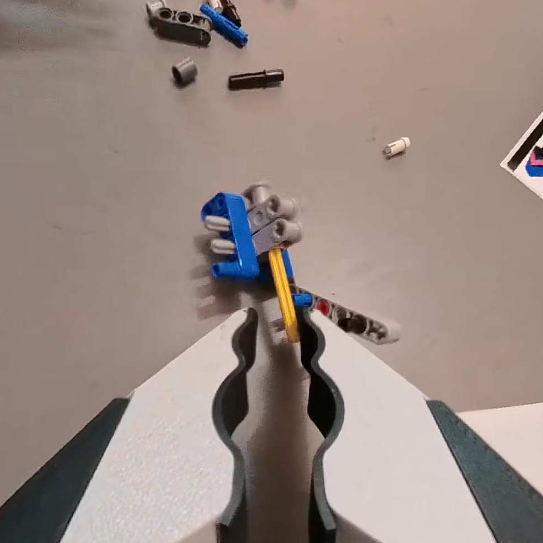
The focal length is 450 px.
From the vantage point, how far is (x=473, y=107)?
0.747 feet

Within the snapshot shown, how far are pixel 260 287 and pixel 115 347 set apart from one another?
0.189ft

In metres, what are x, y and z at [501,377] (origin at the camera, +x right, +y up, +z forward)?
(0.091, -0.043, 0.171)

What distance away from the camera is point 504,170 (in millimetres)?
215

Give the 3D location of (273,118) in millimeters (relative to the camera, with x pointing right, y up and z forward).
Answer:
(1, 62, 208)

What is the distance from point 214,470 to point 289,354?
0.303 ft

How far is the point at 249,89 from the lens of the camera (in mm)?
212

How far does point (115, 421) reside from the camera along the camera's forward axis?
8.4 centimetres

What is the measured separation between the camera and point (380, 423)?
0.083m

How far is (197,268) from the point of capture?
17.4 centimetres

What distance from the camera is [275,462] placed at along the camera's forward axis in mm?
146

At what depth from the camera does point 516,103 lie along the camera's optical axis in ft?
0.763

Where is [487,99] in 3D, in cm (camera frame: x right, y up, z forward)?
(10.3, 7.8, 23.1)

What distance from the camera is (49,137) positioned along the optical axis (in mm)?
188
